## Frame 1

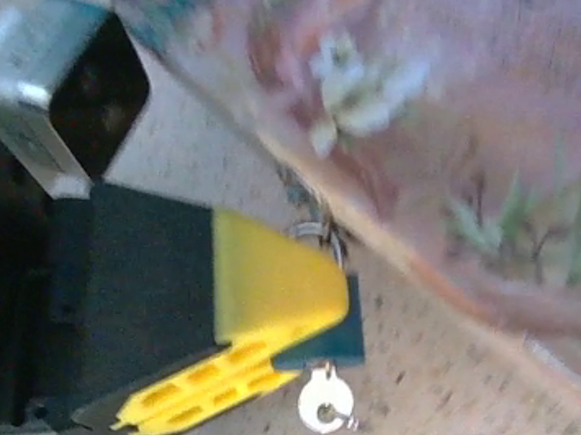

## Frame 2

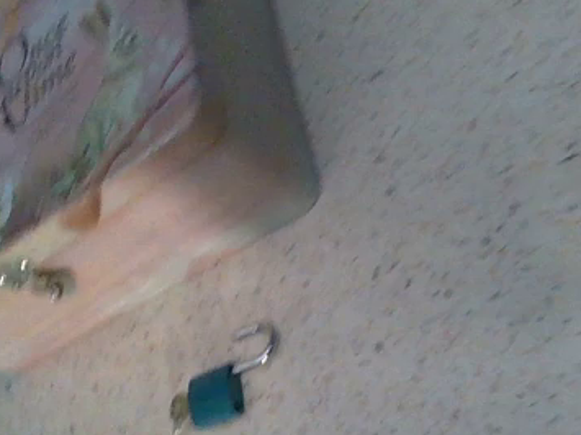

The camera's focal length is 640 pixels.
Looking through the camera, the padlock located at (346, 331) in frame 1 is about 0.164 m away.
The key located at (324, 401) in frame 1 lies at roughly 0.163 m from the camera.
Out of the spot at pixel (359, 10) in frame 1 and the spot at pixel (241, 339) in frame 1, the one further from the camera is the spot at pixel (359, 10) in frame 1.
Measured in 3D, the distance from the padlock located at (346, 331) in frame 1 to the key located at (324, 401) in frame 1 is 0.019 m.
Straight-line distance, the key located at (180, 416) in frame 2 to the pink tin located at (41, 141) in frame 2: 0.139 m.
